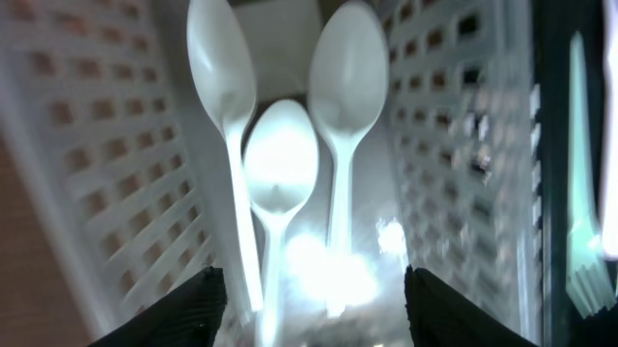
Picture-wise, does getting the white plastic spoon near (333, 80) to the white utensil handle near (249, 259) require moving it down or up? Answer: Down.
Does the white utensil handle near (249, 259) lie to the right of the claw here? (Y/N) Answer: N.
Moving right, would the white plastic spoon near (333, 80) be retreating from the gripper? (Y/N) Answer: Y.
